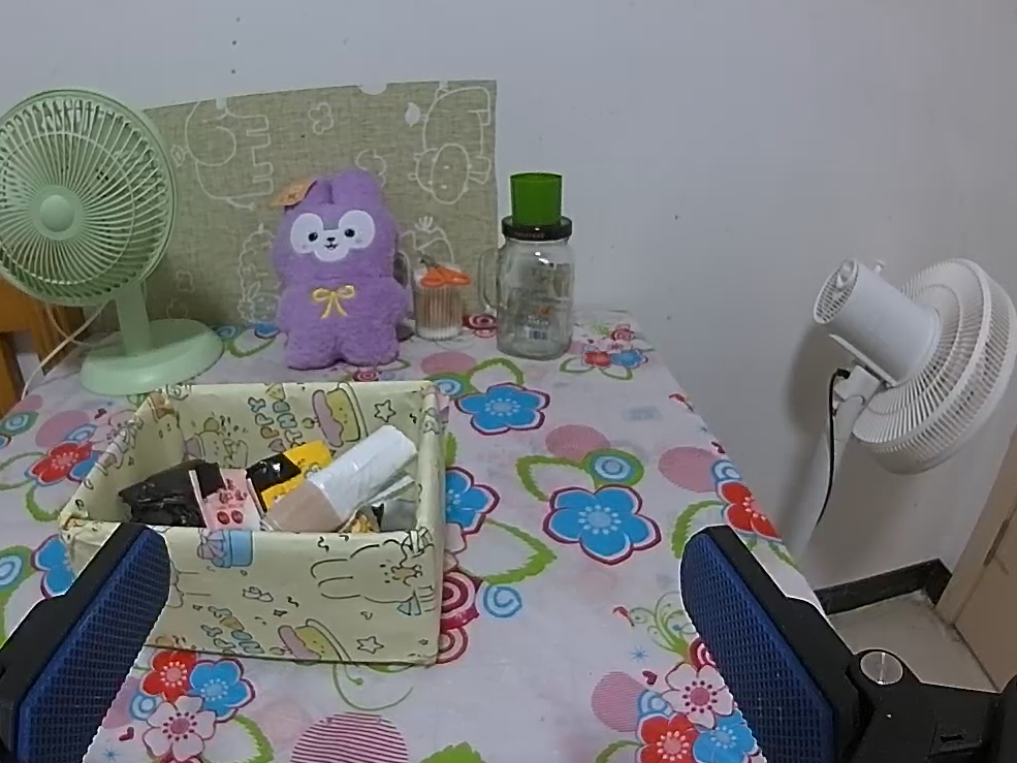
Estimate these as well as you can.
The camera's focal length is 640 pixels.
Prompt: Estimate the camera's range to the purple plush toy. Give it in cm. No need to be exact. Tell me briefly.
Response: Somewhere near 64 cm.

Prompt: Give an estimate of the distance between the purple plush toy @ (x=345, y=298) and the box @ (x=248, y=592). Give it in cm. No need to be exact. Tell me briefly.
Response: Straight line: 39 cm.

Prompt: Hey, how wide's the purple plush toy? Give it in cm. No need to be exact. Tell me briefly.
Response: Somewhere near 12 cm.

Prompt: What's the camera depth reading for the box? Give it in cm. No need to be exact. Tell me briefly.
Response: About 29 cm.

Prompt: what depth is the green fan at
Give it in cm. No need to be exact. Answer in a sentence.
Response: Its depth is about 49 cm.

